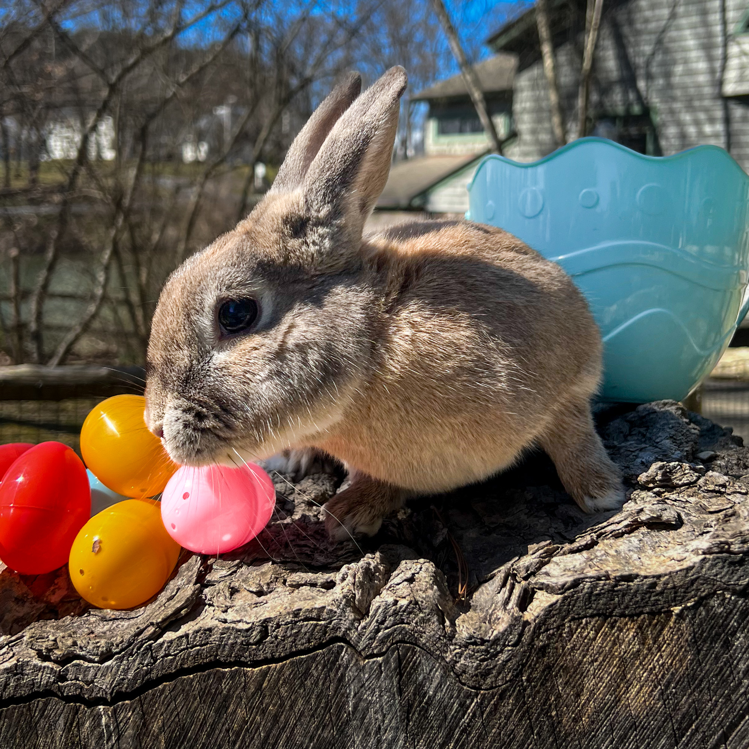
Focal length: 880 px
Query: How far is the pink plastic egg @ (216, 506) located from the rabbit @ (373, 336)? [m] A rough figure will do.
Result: Around 0.11 metres
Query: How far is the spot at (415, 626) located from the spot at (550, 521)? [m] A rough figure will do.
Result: Around 0.11 metres
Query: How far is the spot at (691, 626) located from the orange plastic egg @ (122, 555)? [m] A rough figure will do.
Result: Around 0.24 metres
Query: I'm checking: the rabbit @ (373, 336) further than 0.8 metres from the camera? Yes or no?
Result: No
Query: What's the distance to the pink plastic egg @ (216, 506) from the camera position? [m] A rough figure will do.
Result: Around 0.41 metres
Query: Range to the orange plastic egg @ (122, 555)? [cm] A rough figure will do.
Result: Around 39 centimetres
